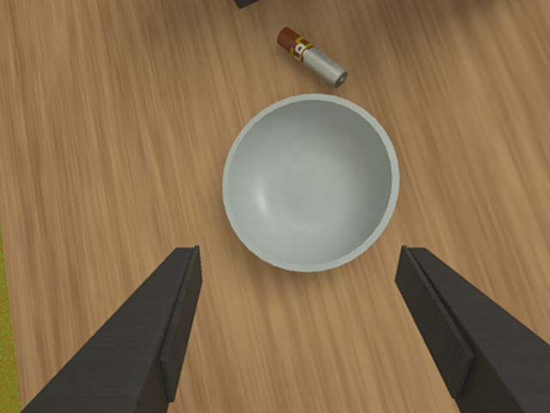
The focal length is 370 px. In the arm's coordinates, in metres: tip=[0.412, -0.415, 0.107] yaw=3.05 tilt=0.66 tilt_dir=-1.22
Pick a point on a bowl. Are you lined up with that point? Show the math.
Bowl: pixel (310, 182)
Spot straight below the gripper: (335, 257)
Gap right in the picture ≈ -0.015 m
Gap up in the picture ≈ 0.039 m
Picture right, in the arm's axes = (cos(yaw), sin(yaw)) = (cos(3.05), sin(3.05)) = (-0.996, 0.091)
Picture up, in the arm's axes = (-sin(yaw), cos(yaw)) = (-0.091, -0.996)
Move = gap right × picture right + gap up × picture up = -0.015 × (-0.996, 0.091) + 0.039 × (-0.091, -0.996) = (0.011, -0.040) m
Goal = tip + move = (0.412, -0.415) + (0.011, -0.040) = (0.423, -0.455) m
Distance to move = √(0.011² + (-0.040)²) = 0.041 m
Lined up (within 0.02 m)? 0.041 ≥ 0.02, so no
